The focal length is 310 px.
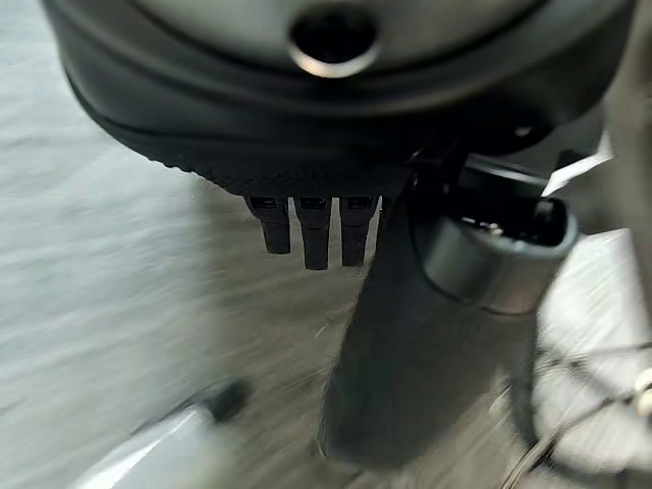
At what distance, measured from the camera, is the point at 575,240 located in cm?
6.1

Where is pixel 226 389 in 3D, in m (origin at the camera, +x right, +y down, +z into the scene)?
(-0.221, 0.257, 0.596)

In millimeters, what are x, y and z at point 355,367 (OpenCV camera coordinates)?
(4, 33, 91)

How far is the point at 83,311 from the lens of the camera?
51.8 cm

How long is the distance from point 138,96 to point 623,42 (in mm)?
74

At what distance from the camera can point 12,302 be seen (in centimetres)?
47.7

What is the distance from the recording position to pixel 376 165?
6.4cm

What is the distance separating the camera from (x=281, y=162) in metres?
0.065

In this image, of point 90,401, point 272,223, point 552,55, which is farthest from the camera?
point 90,401

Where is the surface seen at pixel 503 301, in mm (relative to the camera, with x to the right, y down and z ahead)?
(34, 9, 64)

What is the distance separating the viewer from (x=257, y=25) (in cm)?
4.2

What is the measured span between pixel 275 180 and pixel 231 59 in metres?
0.032

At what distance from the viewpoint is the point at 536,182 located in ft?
0.199

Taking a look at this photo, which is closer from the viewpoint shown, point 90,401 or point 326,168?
point 326,168

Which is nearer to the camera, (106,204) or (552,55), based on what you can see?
(552,55)

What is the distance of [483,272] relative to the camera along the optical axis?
0.202 feet

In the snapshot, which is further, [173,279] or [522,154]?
[173,279]

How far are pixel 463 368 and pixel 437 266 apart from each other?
29 millimetres

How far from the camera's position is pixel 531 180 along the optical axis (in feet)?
0.198

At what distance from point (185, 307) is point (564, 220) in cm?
63.6

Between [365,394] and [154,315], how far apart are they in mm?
590

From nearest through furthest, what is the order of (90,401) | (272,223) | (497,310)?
1. (497,310)
2. (272,223)
3. (90,401)

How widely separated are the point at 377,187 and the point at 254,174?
3.0 centimetres
